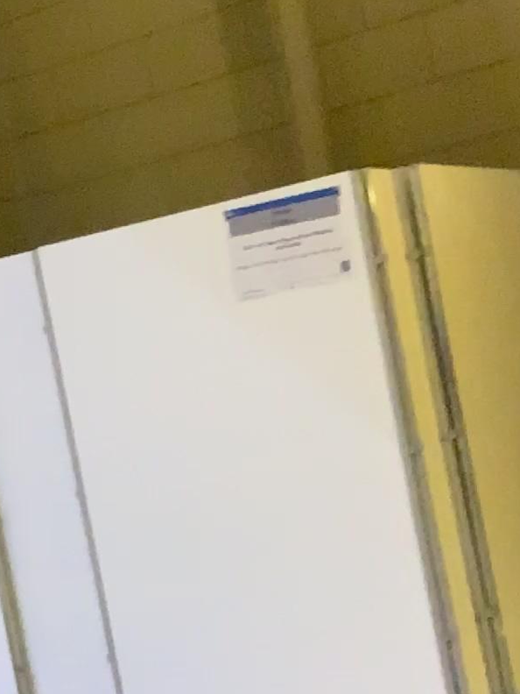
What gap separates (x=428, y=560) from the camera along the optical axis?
4.43 meters

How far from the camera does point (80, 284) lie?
4.84 m

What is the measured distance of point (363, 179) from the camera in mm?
4561

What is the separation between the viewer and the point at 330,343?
448 cm

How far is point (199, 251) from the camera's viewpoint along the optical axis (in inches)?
183

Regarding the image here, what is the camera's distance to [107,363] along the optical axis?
4817mm

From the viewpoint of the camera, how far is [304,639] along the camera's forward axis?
4.60 meters
